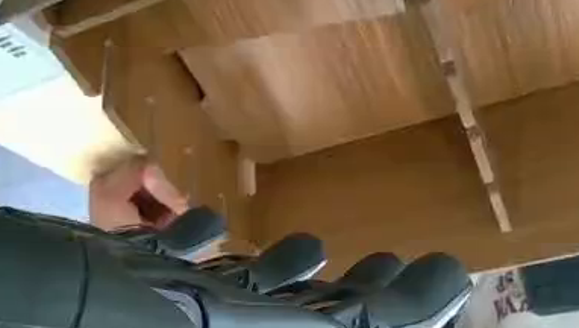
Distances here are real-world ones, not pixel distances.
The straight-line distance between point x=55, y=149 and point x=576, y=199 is 32.7 cm.
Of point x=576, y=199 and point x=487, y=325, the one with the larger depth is point x=487, y=325.
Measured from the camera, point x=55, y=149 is 43.2 cm away.
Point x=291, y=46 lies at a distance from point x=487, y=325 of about 71.0 cm.
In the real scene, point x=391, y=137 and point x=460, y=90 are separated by 7.6 cm, point to point.
